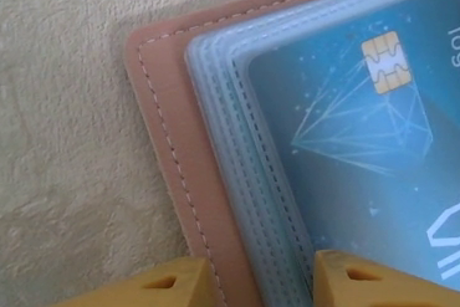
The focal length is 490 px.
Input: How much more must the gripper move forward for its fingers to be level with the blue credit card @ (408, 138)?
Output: 1.6 cm
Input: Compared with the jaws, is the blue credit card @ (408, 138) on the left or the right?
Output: Right
